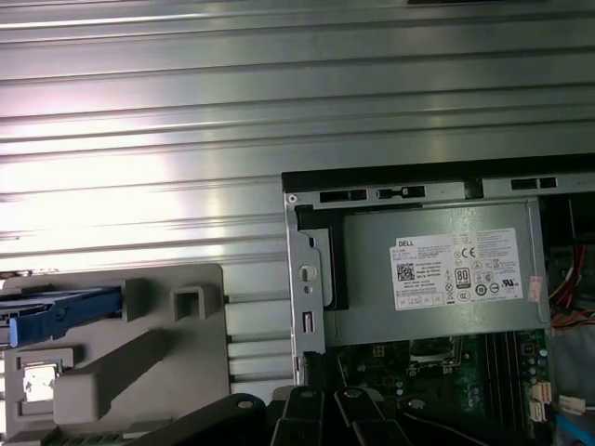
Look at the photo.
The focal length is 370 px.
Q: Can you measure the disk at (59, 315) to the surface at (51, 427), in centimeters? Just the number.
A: 19.3
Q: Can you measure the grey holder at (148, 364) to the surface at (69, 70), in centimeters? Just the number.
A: 31.0
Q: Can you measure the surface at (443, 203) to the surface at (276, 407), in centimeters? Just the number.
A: 15.6
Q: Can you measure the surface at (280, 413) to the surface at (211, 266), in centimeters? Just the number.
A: 27.1
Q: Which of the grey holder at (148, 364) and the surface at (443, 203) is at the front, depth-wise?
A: surface at (443, 203)
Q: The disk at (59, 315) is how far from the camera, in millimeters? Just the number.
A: 237
